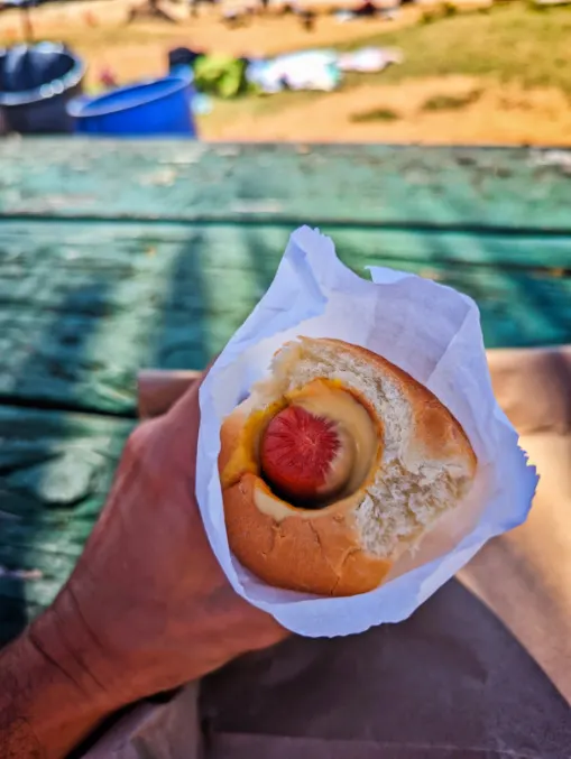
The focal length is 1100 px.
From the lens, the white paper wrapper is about 12.6 inches away.
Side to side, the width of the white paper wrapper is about 4.1 inches.
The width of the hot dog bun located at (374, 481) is 2.7 inches.
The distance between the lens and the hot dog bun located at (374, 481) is 11.7 inches.
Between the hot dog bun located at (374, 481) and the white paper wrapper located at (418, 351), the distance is 1.8 inches.
